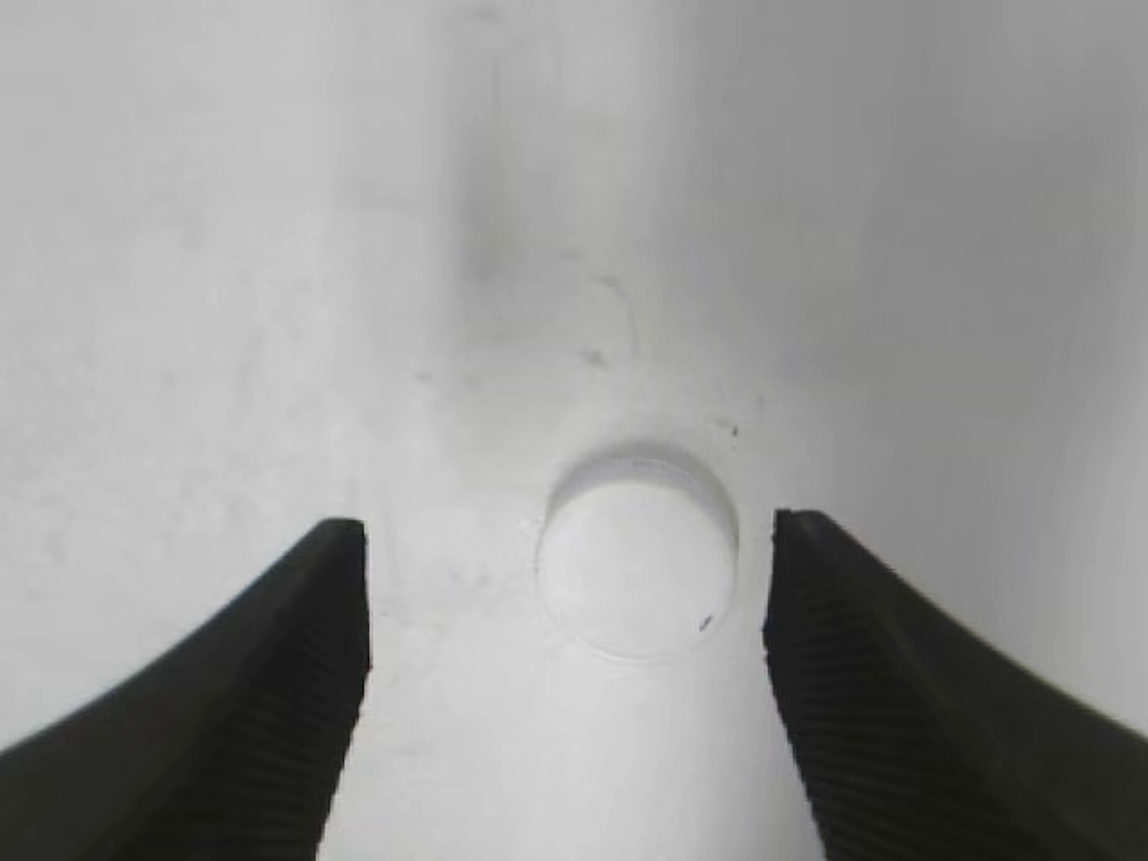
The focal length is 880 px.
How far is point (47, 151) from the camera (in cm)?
17.7
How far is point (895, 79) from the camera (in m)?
0.152
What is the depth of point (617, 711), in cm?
19.6
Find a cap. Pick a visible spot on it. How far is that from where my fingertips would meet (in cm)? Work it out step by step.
Where the fingertips would meet: pixel (569, 582), depth ≈ 12.1 cm
Cap: pixel (635, 551), depth ≈ 17.9 cm
Forward = object depth - fingertip depth = 17.9 - 12.1 = 5.8 cm
Right of the fingertips ≈ 1.3 cm
Down from the fingertips ≈ 0.6 cm
Distance = √(forward² + right² + down²) = √(5.8² + 1.3² + 0.6²) = 6.0 cm
